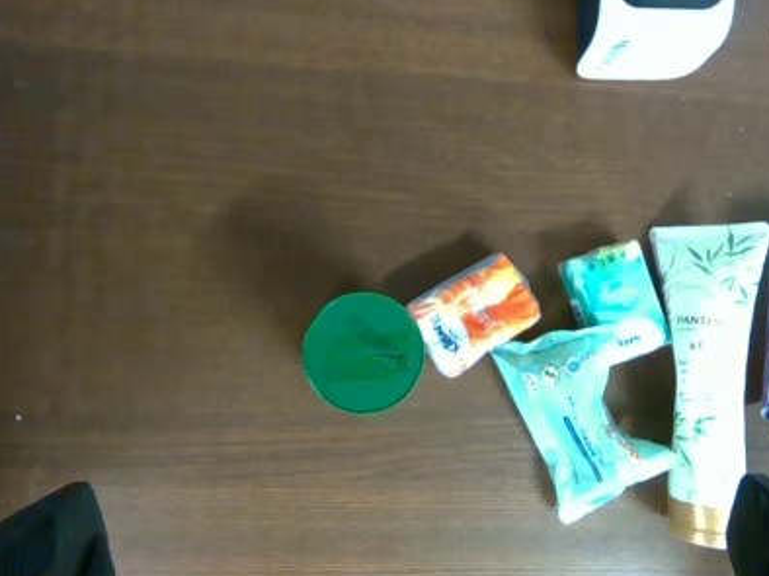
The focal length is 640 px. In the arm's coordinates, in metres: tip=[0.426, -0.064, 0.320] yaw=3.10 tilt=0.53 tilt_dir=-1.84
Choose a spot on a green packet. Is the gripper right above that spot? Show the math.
Green packet: pixel (557, 368)
Going straight down, the gripper lands at: (359, 382)
Offset right in the picture ≈ 0.125 m
Offset up in the picture ≈ 0.006 m
Picture right, in the arm's axes = (cos(yaw), sin(yaw)) = (cos(3.10), sin(3.10)) = (-0.999, 0.042)
Picture up, in the arm's axes = (-sin(yaw), cos(yaw)) = (-0.042, -0.999)
Move = offset right × picture right + offset up × picture up = 0.125 × (-0.999, 0.042) + 0.006 × (-0.042, -0.999) = (-0.125, -0.001) m
Goal = tip + move = (0.426, -0.064) + (-0.125, -0.001) = (0.301, -0.065) m
Length of the move = √((-0.125)² + (-0.001)²) = 0.125 m
Lined up (within 0.02 m)? 0.125 ≥ 0.02, so no
